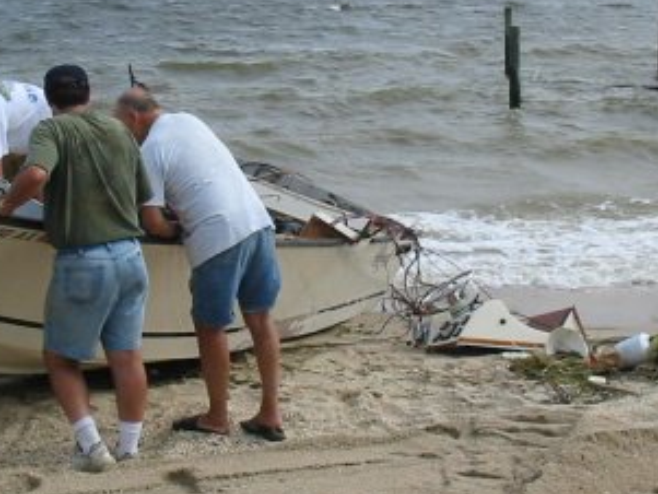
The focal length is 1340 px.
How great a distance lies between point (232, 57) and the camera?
32976 millimetres

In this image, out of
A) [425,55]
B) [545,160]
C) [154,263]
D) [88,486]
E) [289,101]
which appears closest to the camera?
[88,486]

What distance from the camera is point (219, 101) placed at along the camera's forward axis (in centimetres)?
2486

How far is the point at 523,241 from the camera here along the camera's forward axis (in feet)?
41.4

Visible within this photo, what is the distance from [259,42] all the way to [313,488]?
34097 millimetres

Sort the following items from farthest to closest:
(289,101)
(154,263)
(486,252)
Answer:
1. (289,101)
2. (486,252)
3. (154,263)

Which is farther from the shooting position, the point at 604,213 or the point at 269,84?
the point at 269,84

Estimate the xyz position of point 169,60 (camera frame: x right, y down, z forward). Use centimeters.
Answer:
(-390, -457, 3252)

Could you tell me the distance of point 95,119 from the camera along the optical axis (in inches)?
220

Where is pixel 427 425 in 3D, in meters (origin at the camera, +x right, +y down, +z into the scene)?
(0.45, 0.82, 6.19)

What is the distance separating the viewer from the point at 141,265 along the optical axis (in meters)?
5.68

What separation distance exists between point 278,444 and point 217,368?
46cm

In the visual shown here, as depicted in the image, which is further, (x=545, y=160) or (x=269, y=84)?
(x=269, y=84)

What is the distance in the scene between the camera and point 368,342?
875 centimetres

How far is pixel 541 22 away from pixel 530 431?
4179cm

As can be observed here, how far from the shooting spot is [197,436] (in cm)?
620

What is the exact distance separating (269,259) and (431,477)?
135 cm

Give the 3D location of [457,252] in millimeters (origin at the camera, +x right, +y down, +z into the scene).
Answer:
(1163, 48, 12172)

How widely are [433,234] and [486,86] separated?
14.4 metres

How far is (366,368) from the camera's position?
7.89 m

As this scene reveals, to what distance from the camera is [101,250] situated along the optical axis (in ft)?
18.2

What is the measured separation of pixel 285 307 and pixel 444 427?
2236 mm

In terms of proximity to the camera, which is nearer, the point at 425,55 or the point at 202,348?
the point at 202,348
